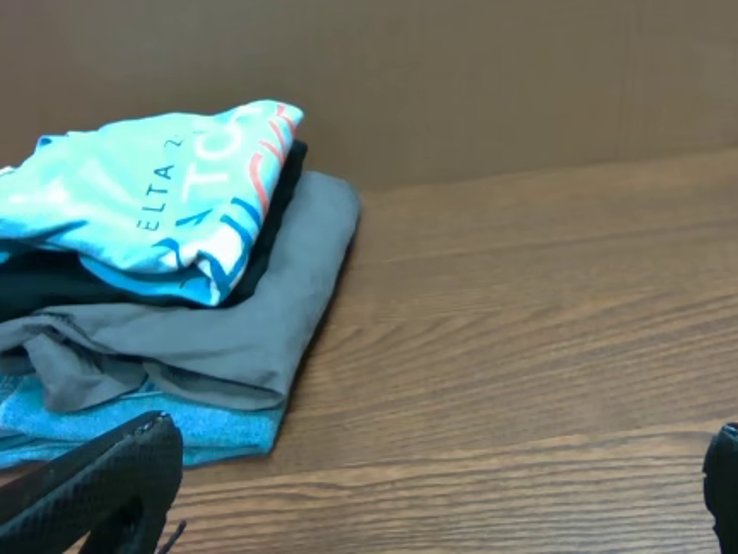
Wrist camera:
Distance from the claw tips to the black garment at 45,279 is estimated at 32cm.
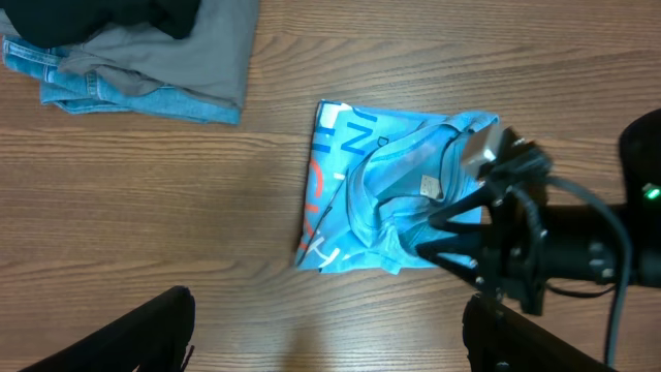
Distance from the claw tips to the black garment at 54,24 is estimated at 37cm.
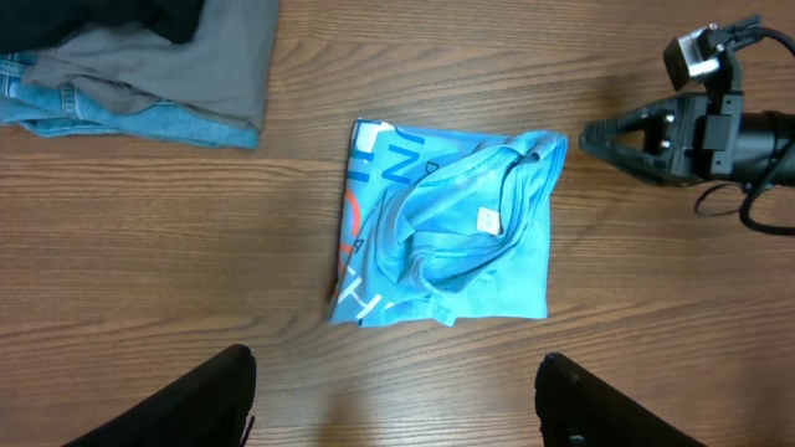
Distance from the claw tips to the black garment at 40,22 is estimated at 37cm.
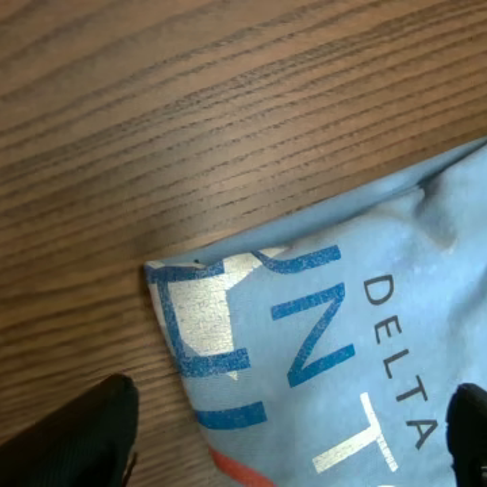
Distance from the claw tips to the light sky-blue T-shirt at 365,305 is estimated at 12cm.
